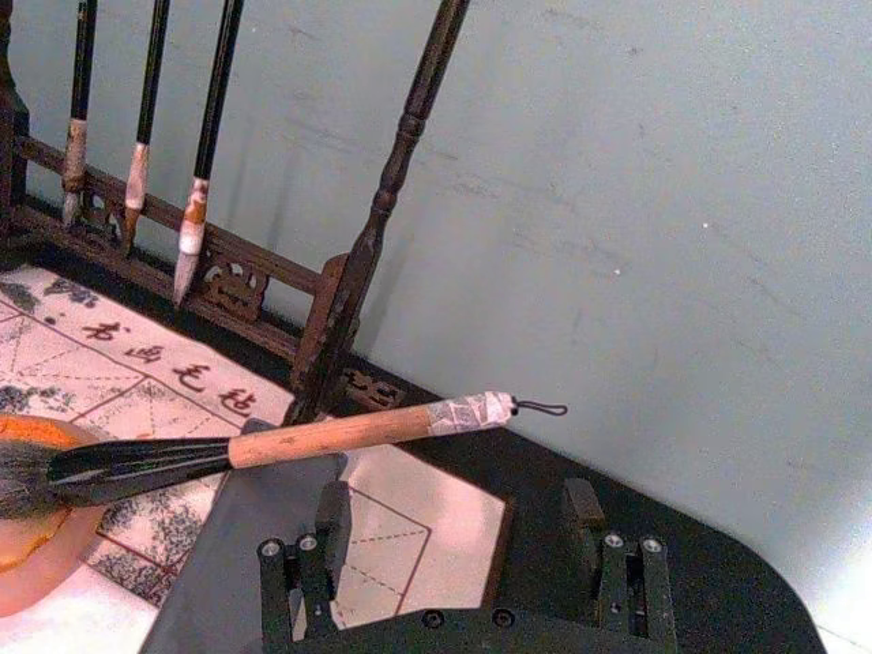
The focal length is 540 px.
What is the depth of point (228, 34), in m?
0.261
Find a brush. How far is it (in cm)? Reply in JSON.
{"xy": [192, 232], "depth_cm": 30.3}
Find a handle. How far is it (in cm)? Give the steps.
Pixel: (488, 409)
Endpoints: (229, 455), (514, 405)
Apparent size = √((514 − 229)² + (455 − 405)²) = 289 px
Actual size ≈ 11.5 cm
Depth = focal length × actual size / apparent size = 540 × 11.5 / 289 = 21.5 cm
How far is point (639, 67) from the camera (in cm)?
33.4
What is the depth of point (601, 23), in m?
0.332
